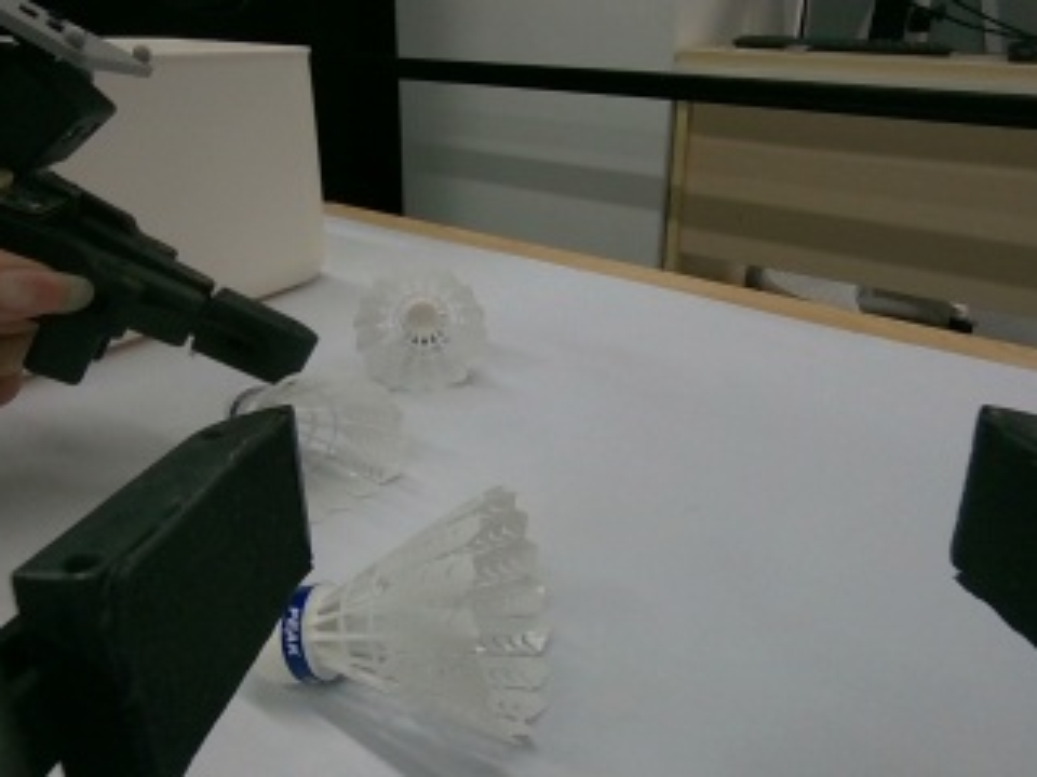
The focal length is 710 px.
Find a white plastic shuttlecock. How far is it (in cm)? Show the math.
Pixel: (422, 315)
Edge pixels: (357, 340), (485, 322)
Span in pixels = sqrt((485 - 357)^2 + (340 - 322)^2) = 129 px
Physical span: about 6.4 cm
Depth = focal length * physical span / span in pixels = 710 * 6.4 / 129 = 35.2 cm
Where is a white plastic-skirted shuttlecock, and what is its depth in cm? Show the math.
Pixel: (351, 428)
Edge pixels: (291, 379), (377, 485)
Span in pixels = sqrt((377 - 291)^2 + (485 - 379)^2) = 136 px
Physical span: about 5.4 cm
Depth = focal length * physical span / span in pixels = 710 * 5.4 / 136 = 28.2 cm
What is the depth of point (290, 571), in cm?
9.1
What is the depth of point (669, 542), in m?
0.251
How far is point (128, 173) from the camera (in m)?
0.353
